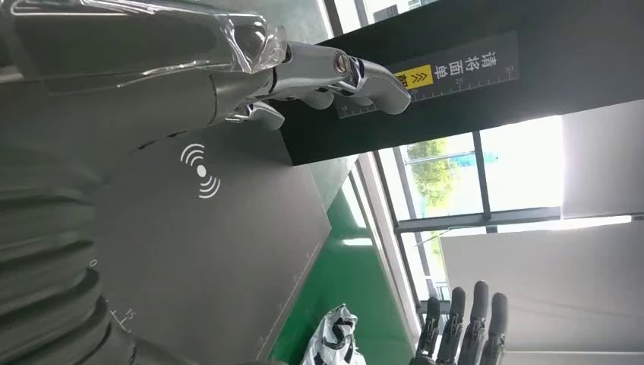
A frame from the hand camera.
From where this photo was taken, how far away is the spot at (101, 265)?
around 0.210 m
